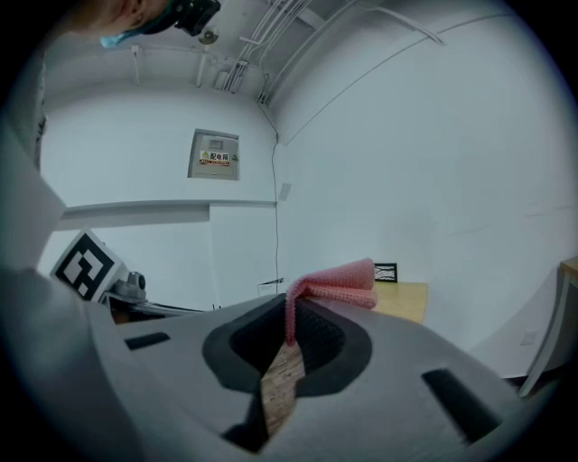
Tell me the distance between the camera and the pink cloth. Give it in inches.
The image puts the pink cloth at a depth of 4.0 inches.

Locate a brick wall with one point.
I'd need a view that shows the brick wall, and this one doesn't.

